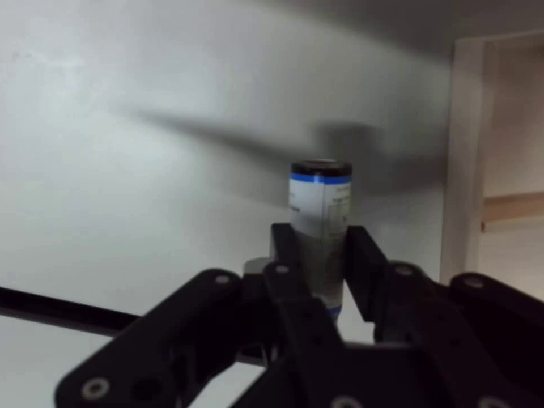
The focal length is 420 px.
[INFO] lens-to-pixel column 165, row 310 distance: 10.4 cm.
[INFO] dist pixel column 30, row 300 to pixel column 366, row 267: 20.6 cm.
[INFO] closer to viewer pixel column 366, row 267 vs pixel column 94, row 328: Pixel column 366, row 267.
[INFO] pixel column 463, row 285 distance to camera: 12.3 cm.
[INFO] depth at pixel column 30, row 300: 24.1 cm.
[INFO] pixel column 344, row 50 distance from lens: 20.4 cm.
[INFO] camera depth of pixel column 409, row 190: 23.4 cm.
